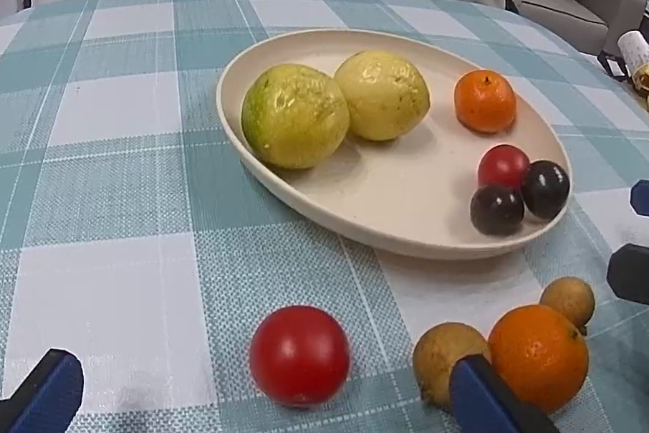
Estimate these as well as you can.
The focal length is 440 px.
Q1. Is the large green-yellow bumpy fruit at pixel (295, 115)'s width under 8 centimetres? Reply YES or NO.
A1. YES

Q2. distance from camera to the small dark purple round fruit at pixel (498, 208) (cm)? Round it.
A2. In camera coordinates, the small dark purple round fruit at pixel (498, 208) has a depth of 17 centimetres.

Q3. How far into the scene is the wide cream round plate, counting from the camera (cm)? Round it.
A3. The range from the camera to the wide cream round plate is 20 centimetres.

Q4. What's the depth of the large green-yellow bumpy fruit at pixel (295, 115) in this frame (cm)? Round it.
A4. The large green-yellow bumpy fruit at pixel (295, 115) has a depth from the camera of 17 centimetres.

